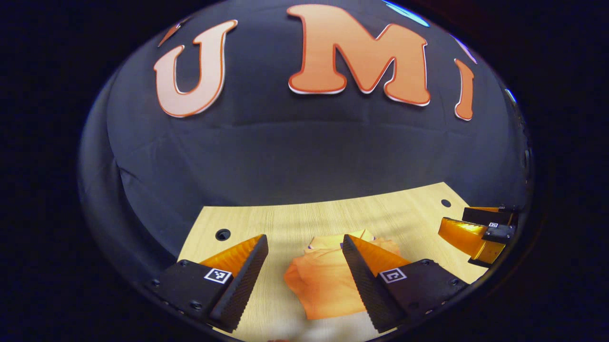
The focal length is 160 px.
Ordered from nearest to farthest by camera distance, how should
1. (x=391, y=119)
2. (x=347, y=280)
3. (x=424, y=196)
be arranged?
1. (x=347, y=280)
2. (x=391, y=119)
3. (x=424, y=196)

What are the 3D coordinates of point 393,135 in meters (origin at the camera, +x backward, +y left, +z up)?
(-0.369, -0.254, 0.129)

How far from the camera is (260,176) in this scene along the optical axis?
43.3 centimetres

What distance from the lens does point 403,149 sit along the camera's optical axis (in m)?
0.404

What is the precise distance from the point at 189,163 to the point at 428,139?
2.626ft

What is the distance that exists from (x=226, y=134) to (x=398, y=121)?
46.2cm

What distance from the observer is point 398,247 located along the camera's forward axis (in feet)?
1.062

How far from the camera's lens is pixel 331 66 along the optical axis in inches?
9.28

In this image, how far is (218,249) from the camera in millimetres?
364

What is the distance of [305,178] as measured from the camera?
0.451m

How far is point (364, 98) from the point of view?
29.8cm

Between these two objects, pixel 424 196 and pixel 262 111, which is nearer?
pixel 262 111

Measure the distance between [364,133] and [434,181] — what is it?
1.682ft

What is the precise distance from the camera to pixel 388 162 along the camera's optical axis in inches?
17.24

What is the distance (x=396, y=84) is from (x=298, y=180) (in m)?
0.413

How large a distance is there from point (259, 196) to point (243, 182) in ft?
0.289

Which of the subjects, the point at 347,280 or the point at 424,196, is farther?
the point at 424,196

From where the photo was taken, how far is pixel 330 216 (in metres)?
0.490

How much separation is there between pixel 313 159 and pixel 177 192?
513 millimetres

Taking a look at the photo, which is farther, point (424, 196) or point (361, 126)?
point (424, 196)

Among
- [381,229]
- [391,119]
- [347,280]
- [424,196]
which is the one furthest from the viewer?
[424,196]

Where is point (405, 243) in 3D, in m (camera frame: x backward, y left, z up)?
(-0.332, -0.297, -0.230)

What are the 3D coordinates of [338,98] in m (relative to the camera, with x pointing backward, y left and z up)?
(-0.300, -0.076, 0.196)
